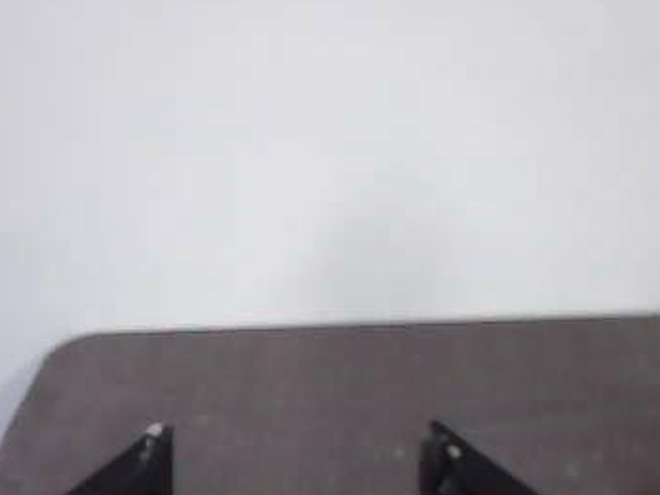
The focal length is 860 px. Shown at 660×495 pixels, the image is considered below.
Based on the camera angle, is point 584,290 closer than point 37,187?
No

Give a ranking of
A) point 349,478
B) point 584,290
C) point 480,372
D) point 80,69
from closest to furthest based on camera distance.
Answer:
point 349,478
point 80,69
point 480,372
point 584,290

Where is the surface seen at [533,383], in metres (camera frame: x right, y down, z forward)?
(0.193, 0.130, 0.825)

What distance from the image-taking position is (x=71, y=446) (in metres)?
0.788

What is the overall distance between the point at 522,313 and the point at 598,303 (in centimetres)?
7.9

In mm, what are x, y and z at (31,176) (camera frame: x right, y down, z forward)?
(-295, -70, 846)

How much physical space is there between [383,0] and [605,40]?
0.200 metres

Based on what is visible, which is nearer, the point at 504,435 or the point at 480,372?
the point at 504,435

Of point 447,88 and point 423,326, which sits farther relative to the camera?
point 423,326

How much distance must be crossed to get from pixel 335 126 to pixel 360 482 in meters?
0.329

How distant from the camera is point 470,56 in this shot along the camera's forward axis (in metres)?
0.790

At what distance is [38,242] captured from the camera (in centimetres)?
88.4

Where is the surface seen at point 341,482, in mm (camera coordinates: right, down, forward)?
(10, 200, 729)

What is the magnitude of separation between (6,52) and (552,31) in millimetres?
489

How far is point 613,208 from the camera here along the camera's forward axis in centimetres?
87.0

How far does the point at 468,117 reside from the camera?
0.820m

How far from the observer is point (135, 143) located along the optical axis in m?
0.831

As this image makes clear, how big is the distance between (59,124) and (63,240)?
0.421ft

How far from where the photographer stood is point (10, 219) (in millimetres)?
871

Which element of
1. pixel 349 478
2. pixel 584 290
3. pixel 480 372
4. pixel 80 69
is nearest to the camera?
pixel 349 478

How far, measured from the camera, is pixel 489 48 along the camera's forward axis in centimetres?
78.6

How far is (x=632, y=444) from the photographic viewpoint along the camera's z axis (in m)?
0.749

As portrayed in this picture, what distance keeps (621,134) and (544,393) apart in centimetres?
25.3
